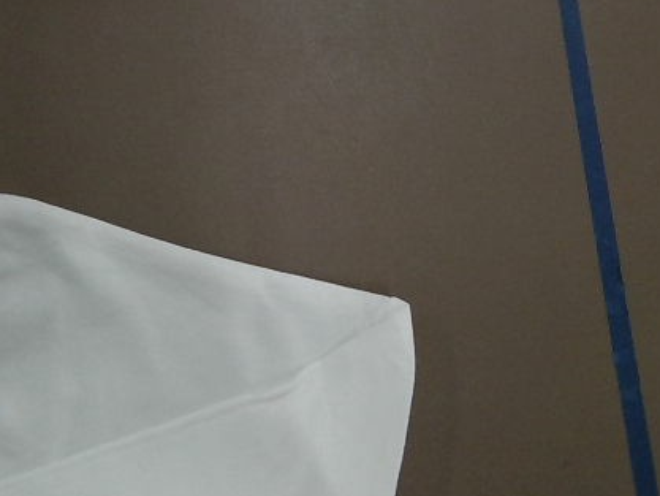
<question>what depth is point <45, 119> at
Use cm.</question>
<answer>About 31.2 cm.</answer>
<question>Measure how far point <431, 53> and point <404, 119> are from each other. Use cm.</question>
<answer>About 3.7 cm.</answer>
<question>Estimate the camera's range to point <458, 392>. Use cm.</question>
<answer>About 31.8 cm.</answer>
<question>Looking at this photo, what's the depth of point <648, 213>? Use cm.</question>
<answer>About 34.9 cm.</answer>
<question>If I'm looking through this camera, how far away is point <431, 53>? Use cm.</question>
<answer>About 34.7 cm.</answer>
<question>Need depth of point <277, 382> from the camera. Use cm.</question>
<answer>About 30.4 cm.</answer>
<question>From the camera, how far is point <263, 287>? Use cm.</question>
<answer>About 31.1 cm.</answer>
<question>how far point <458, 392> from point <648, 213>
Use cm.</question>
<answer>About 12.4 cm.</answer>
